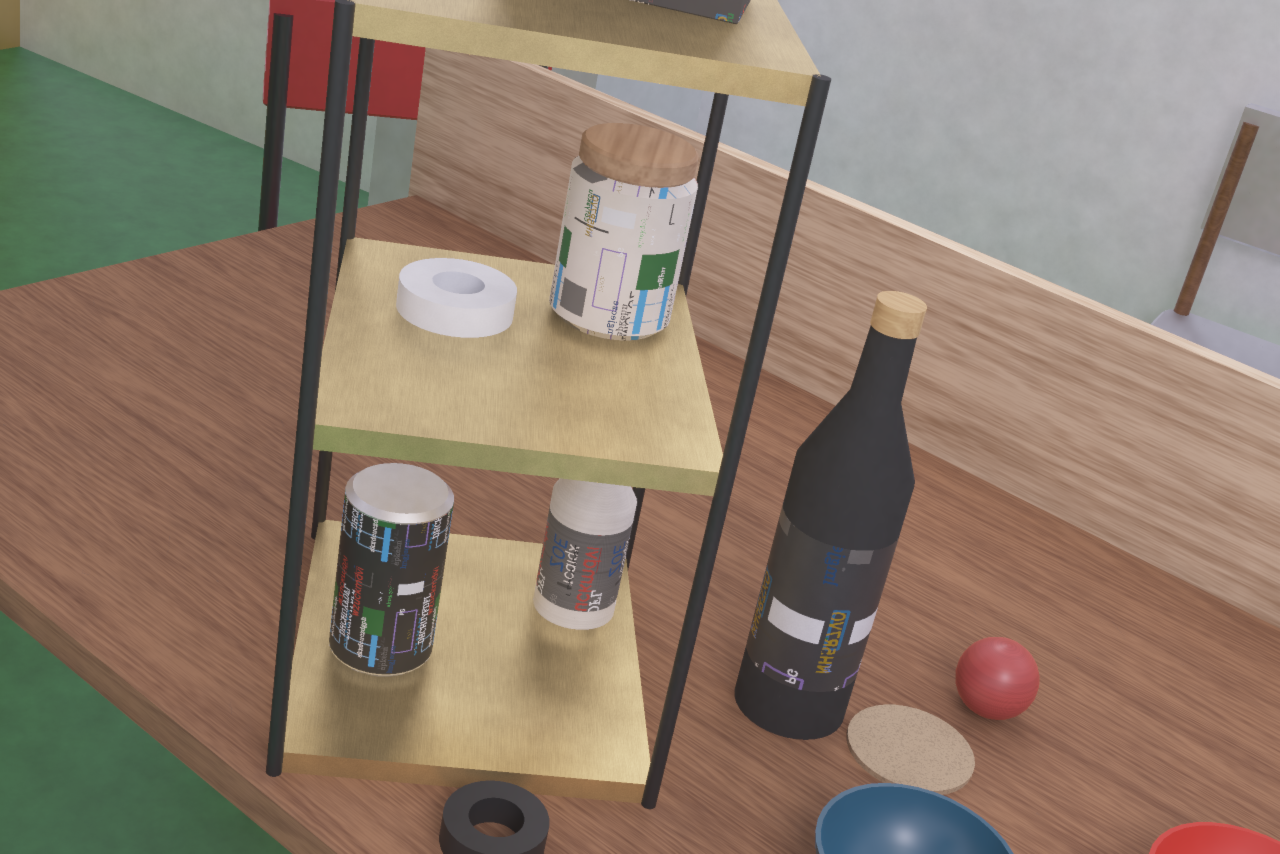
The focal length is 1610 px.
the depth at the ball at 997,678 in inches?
Approx. 42.5 inches
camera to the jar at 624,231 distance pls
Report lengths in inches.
Approx. 37.2 inches
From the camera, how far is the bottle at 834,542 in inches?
Approx. 38.7 inches
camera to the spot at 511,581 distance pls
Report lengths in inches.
Approx. 44.4 inches
